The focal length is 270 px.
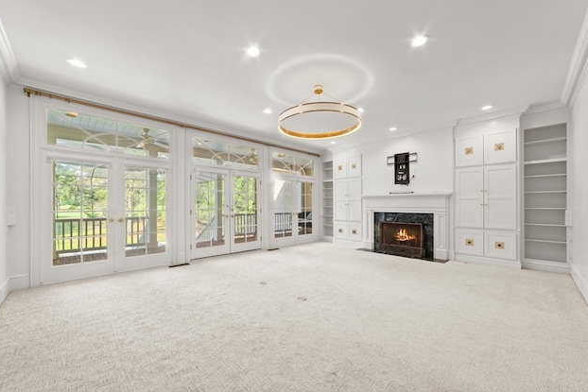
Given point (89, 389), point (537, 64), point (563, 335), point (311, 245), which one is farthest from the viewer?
point (311, 245)

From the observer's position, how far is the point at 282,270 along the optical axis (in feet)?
15.0

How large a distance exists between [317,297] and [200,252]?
3098 mm

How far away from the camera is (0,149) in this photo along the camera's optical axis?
3186mm

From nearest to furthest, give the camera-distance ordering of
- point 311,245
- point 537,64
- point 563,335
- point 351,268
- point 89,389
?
point 89,389
point 563,335
point 537,64
point 351,268
point 311,245

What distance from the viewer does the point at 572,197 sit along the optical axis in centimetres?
419

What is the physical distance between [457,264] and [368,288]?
2.53m

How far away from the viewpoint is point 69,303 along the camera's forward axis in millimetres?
3071

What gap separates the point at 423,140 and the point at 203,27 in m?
4.99

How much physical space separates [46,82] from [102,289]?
2933mm

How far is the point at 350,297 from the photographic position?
10.8 feet

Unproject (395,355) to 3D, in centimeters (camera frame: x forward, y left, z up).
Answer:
(204, -76, -120)

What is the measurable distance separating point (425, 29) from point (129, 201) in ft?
15.9

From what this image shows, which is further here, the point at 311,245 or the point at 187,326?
the point at 311,245

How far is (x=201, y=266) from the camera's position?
4.83 meters

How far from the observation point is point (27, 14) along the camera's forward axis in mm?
2370

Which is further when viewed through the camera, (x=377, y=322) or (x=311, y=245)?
(x=311, y=245)

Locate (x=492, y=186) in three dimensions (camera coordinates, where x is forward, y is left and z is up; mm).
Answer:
(4982, -3668, 175)

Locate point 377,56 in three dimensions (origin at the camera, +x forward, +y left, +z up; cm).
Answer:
(304, -94, 158)

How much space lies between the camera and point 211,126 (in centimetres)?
557

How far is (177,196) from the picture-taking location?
5.10m

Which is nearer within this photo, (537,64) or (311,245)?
(537,64)

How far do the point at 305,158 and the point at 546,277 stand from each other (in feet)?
18.5
